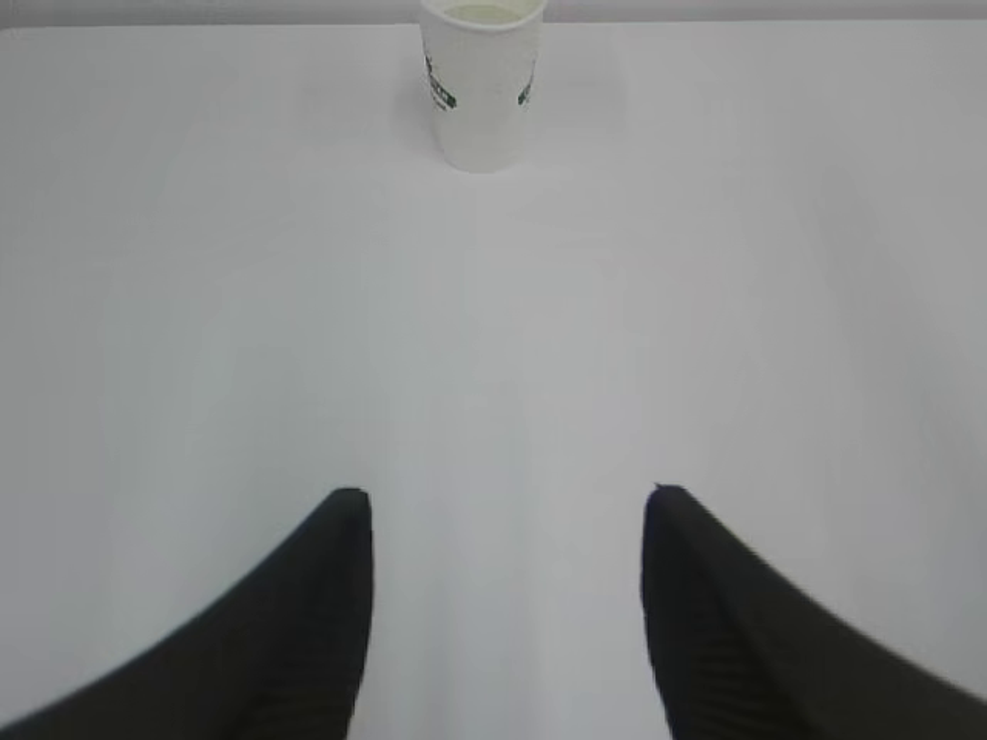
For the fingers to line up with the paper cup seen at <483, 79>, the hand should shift 11 mm to the left.
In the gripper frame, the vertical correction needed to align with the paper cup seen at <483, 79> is 61 mm up.
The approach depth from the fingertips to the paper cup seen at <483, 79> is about 370 mm.
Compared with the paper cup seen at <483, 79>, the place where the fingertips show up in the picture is lower.
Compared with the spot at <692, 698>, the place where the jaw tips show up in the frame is higher.
